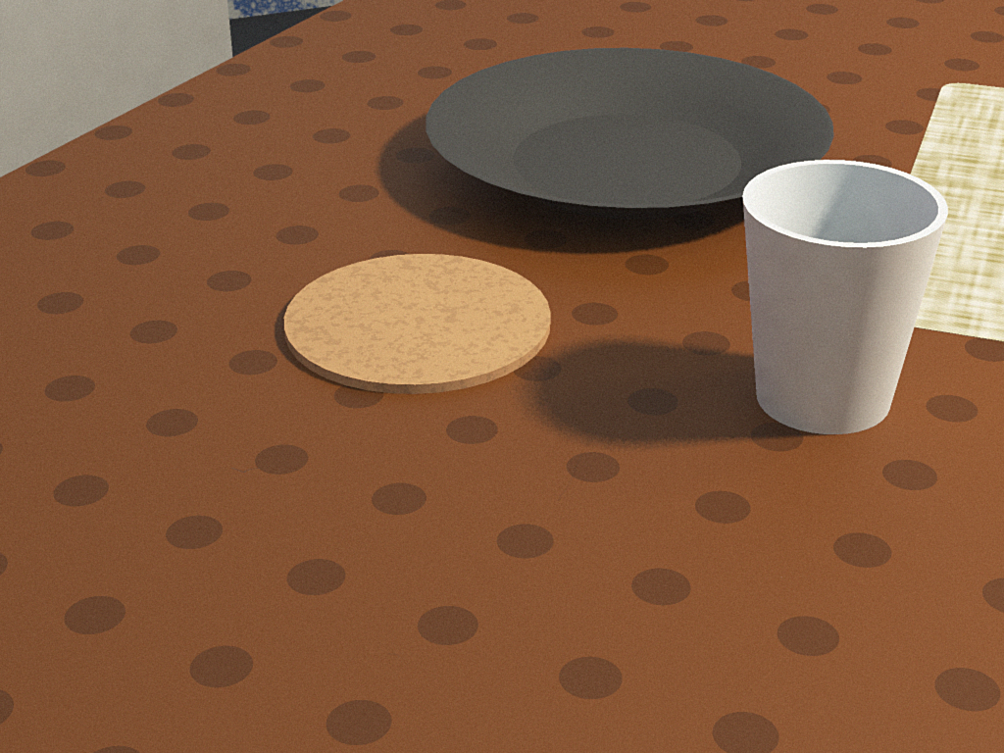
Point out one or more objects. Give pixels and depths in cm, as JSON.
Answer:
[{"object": "coaster", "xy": [417, 324], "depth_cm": 65.0}]

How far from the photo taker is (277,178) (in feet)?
2.539

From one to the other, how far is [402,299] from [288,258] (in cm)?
6.6

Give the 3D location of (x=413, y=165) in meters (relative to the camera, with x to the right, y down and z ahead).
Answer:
(-0.041, -0.098, 0.786)

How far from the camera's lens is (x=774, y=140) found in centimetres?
78.0

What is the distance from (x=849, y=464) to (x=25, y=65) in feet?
4.171

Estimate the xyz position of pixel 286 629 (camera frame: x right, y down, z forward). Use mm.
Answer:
(-64, 75, 502)

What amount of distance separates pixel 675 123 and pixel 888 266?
28.6 cm

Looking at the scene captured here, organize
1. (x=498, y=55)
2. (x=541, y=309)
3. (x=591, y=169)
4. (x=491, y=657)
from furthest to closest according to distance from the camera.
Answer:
(x=498, y=55) > (x=591, y=169) > (x=541, y=309) > (x=491, y=657)

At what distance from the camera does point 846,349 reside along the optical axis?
22.29 inches

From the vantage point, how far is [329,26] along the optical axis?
0.946m

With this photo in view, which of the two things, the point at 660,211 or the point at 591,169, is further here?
the point at 591,169

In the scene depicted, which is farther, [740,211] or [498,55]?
[498,55]

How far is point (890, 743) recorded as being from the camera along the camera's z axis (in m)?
0.460

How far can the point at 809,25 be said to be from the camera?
943 millimetres

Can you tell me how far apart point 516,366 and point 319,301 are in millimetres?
90

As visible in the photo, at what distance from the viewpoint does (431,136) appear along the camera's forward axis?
756mm

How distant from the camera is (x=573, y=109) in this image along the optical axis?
82.5 centimetres
